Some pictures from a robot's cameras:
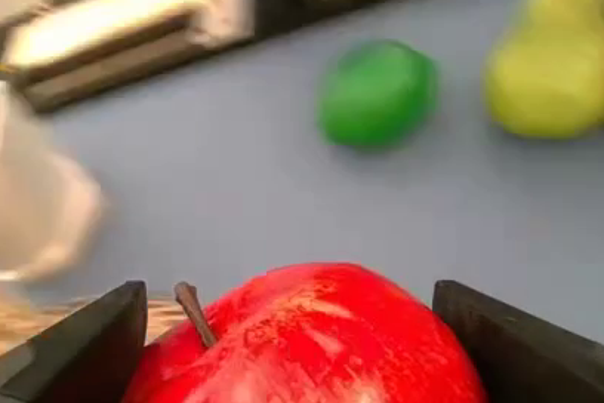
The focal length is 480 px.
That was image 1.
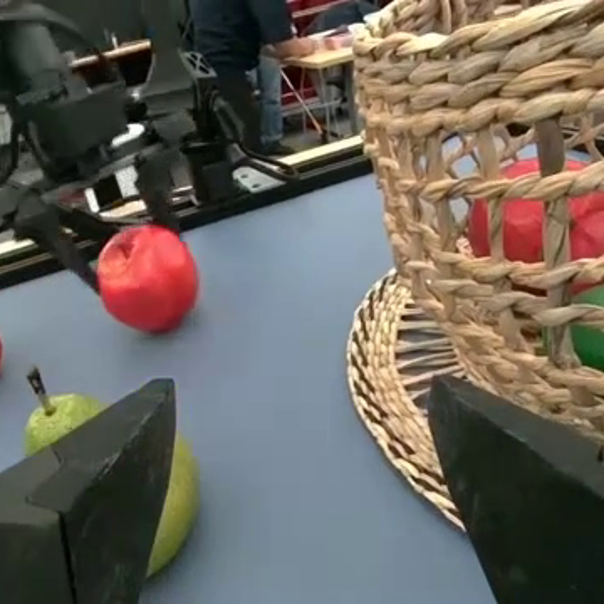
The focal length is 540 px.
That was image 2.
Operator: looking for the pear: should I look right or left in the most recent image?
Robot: left
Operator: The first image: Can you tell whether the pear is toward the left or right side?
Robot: right
